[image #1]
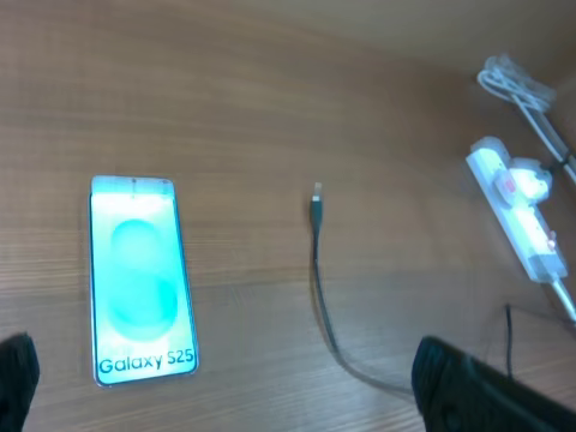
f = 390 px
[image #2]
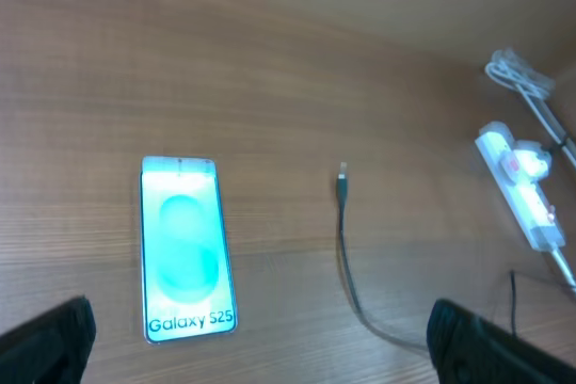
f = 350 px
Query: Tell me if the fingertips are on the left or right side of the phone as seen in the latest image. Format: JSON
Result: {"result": "right"}
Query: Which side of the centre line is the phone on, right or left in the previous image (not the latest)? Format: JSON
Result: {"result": "left"}
